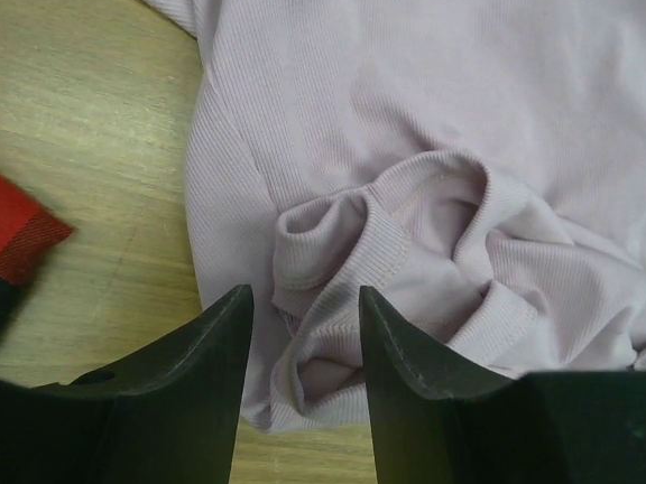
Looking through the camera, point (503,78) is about 21.8 cm away.
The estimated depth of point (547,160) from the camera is 23.4 cm.
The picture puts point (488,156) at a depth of 22.3 cm.
